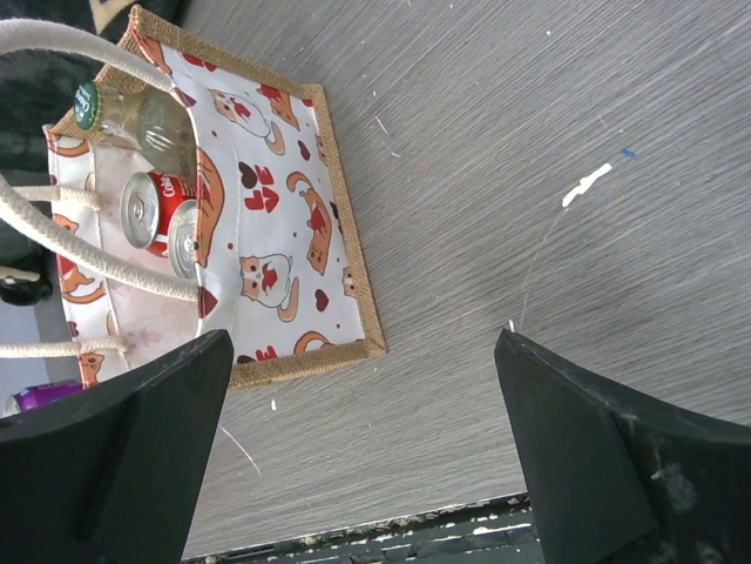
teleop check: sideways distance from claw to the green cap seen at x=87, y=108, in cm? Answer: 15.2 cm to the left
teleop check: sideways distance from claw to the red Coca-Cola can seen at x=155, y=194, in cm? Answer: 14.3 cm to the left
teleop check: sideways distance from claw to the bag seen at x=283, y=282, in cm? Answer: 4.9 cm to the left
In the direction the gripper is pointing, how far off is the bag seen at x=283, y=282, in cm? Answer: around 9.8 cm
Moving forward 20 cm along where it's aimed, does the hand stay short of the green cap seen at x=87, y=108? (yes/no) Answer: no
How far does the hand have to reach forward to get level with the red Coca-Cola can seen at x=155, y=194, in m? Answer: around 0.166 m
